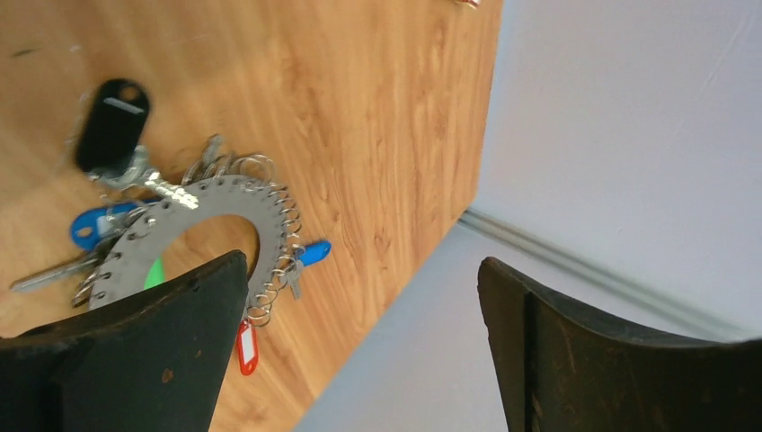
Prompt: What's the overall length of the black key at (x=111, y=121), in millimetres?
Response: 45 millimetres

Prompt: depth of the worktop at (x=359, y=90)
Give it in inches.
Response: 12.5 inches

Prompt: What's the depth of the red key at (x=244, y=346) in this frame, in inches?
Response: 12.5 inches

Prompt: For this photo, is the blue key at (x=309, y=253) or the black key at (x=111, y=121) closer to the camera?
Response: the black key

